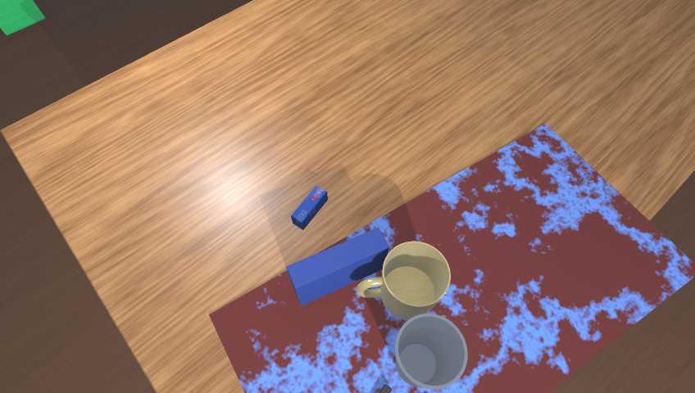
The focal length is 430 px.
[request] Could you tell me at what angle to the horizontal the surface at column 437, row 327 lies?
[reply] Around 83°.
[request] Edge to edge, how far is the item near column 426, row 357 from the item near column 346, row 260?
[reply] Around 9 cm.
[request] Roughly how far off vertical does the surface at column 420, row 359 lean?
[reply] Around 90°.
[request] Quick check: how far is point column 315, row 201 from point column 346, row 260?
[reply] Around 12 cm.
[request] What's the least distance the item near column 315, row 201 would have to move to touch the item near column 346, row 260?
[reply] Around 7 cm.
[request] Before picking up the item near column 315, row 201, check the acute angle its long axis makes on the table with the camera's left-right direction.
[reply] Around 56°.
